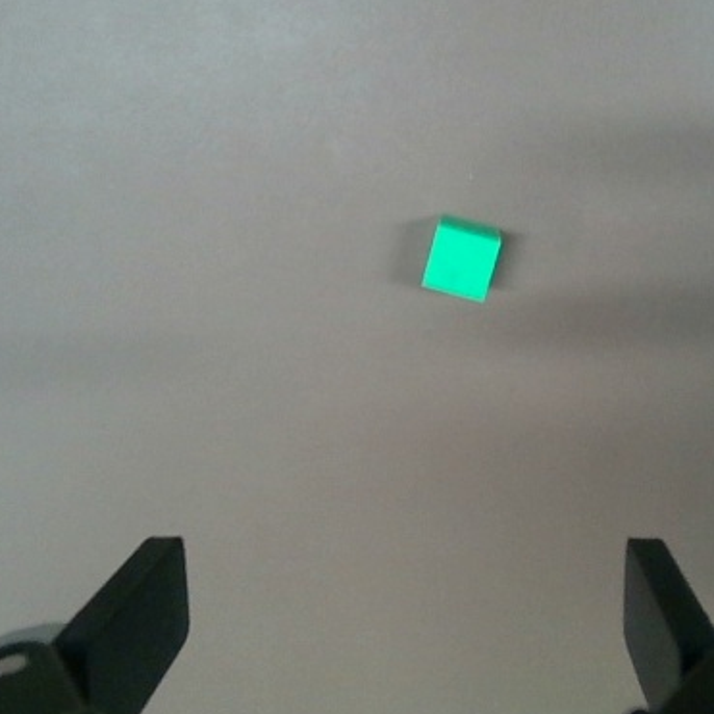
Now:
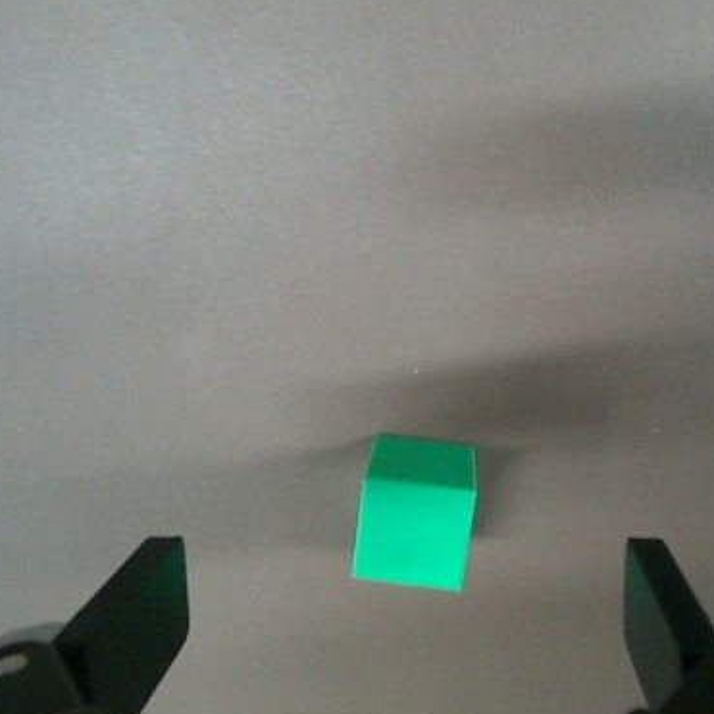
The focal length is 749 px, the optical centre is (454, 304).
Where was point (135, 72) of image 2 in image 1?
out of view
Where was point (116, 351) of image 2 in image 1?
[291, 144]
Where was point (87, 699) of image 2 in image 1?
on the gripper
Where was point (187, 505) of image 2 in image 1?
[320, 246]
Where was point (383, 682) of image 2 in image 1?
[425, 374]
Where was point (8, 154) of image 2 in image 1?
[244, 14]
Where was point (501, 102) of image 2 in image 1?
[542, 19]
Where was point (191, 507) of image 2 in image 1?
[323, 248]
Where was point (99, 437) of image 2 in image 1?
[272, 198]
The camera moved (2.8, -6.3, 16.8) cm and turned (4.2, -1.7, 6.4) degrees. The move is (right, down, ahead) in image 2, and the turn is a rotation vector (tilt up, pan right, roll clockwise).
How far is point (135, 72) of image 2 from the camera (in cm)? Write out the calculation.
Match in image 1: out of view, so can't triangulate
Depth ≈ 22.8 cm
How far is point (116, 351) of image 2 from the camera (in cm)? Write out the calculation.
Match in image 1: (291, 144)
Lens distortion: small
Corrected for the turn = (291, 144) rotated by (-4.2, 1.7, -6.4) degrees = (302, 219)
Shift in x = 302 - 116 = 186 px
Pixels from centre = 302 - 454 = -152 px
Depth = (focal length * move right - pixels from centre * move ahead) / shift = (749 * 2.8 - (-152) * 16.8) / 186 = (2097.2 - (-2553.6)) / 186 = 4650.8 / 186 = 25.0 cm
